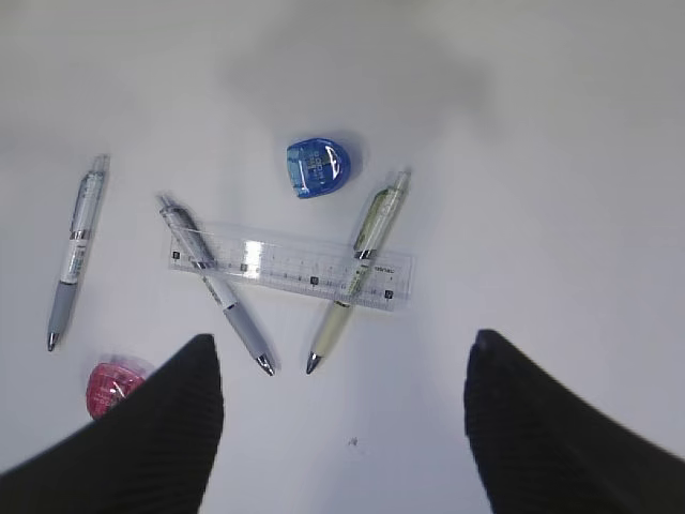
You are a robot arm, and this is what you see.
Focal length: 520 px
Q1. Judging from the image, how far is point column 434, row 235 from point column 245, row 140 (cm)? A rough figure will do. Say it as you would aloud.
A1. fifteen centimetres

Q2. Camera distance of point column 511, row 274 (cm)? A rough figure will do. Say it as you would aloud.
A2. thirty-three centimetres

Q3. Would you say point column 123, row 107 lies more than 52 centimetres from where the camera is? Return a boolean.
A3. false

